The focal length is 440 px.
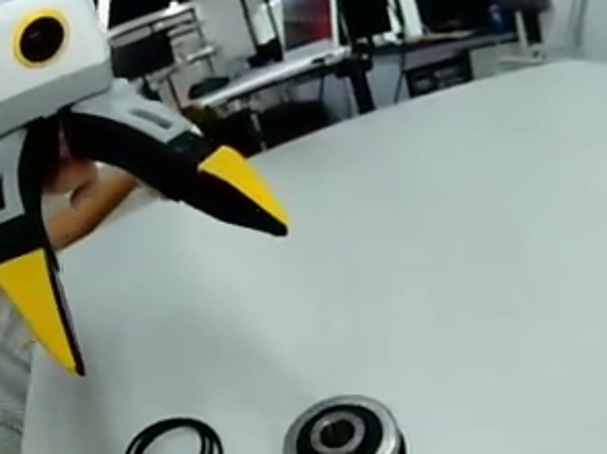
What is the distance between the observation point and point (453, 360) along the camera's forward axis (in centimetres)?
17.7

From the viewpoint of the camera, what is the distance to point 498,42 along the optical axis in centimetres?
179.8

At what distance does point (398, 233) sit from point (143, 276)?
0.21m

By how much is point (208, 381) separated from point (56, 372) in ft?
0.43

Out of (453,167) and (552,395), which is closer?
(552,395)

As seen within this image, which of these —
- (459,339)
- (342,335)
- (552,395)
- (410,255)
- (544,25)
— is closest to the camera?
(552,395)

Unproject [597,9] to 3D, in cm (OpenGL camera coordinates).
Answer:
(121.8, 97.4, -137.3)

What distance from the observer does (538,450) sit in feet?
0.41

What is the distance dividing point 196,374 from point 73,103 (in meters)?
0.15

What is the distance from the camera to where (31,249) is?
145 millimetres

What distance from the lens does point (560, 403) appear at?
5.42 inches

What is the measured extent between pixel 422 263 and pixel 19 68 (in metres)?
0.24

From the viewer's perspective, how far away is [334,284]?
10.14 inches

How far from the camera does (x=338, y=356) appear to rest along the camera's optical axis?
0.660ft

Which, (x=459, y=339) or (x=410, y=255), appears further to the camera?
(x=410, y=255)

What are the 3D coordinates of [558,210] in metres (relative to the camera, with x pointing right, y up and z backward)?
(0.176, 0.015, -0.265)

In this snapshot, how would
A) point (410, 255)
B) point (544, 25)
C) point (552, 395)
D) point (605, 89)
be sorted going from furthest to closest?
point (544, 25), point (605, 89), point (410, 255), point (552, 395)

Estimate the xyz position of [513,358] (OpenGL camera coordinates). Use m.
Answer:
(0.091, -0.056, -0.167)

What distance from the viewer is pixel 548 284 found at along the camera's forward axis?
0.20m

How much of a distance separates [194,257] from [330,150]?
0.24 m

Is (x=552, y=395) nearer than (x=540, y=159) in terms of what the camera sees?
Yes

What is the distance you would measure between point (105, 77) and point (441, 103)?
549 millimetres

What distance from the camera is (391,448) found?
125 mm
